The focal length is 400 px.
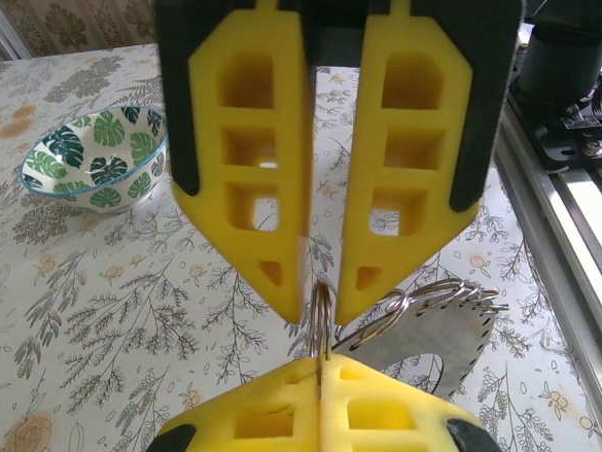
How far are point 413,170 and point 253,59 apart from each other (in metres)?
0.04

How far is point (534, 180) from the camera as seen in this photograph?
0.32 m

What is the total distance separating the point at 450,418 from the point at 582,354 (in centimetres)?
21.0

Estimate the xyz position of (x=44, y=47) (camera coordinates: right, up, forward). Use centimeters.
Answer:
(-44.7, 31.0, 71.0)

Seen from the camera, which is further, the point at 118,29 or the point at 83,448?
the point at 118,29

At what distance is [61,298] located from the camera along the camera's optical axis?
30.5 centimetres

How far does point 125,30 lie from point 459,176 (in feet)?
2.46

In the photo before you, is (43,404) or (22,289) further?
(22,289)

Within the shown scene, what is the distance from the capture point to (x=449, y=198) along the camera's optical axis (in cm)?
7.5

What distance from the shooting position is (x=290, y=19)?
2.72 inches

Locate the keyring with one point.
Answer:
(320, 316)

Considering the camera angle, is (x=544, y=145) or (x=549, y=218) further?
(x=544, y=145)

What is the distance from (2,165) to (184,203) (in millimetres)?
480

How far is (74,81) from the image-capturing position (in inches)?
22.45

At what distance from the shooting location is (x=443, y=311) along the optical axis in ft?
0.48

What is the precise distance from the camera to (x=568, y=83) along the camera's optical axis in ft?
1.10

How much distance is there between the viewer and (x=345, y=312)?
3.31 inches

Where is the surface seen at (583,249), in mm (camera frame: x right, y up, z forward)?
(193, -16, 264)
